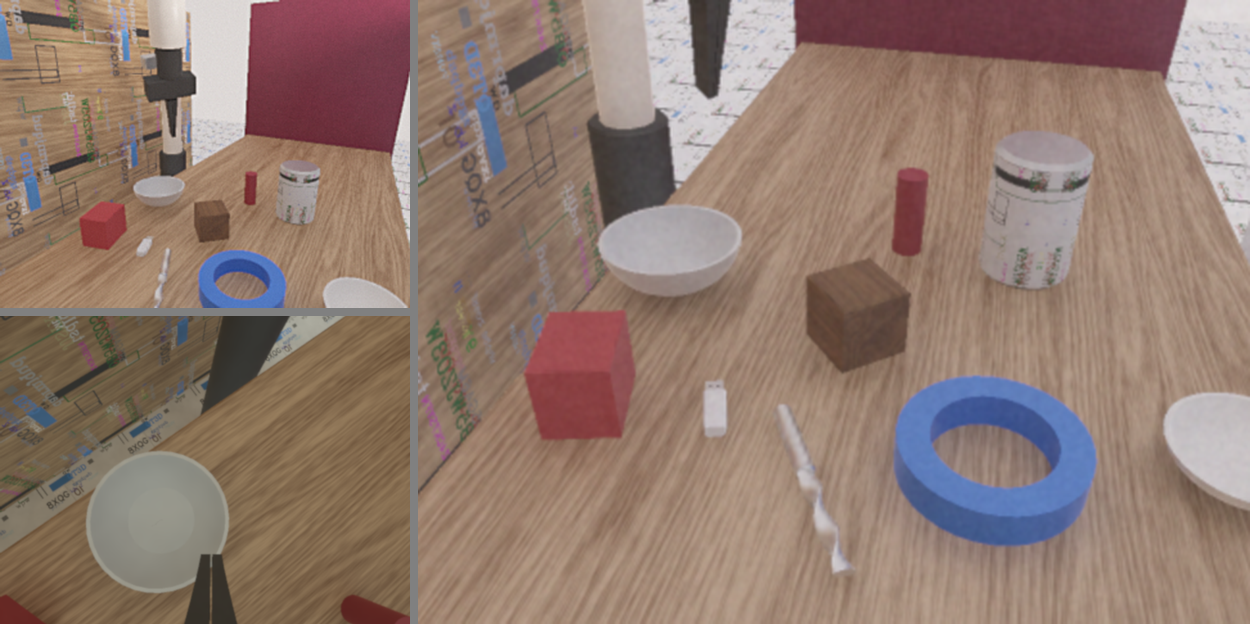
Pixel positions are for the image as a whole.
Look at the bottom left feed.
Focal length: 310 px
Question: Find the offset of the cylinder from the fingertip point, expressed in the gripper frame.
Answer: Right: 131 mm, down: 90 mm and forward: 88 mm.

